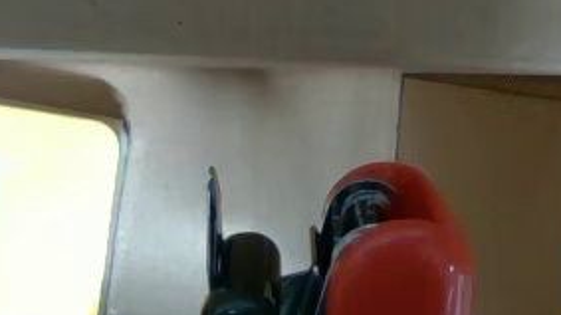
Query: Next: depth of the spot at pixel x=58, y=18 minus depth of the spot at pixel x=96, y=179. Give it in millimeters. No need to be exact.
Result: Roughly -83 mm.
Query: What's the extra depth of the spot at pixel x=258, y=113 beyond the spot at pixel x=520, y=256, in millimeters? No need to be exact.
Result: Roughly 75 mm.
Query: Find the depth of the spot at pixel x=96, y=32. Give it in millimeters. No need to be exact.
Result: Roughly 77 mm.
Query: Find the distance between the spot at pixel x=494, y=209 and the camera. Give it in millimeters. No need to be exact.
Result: Roughly 107 mm.
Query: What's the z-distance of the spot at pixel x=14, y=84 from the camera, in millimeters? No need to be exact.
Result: Roughly 166 mm.
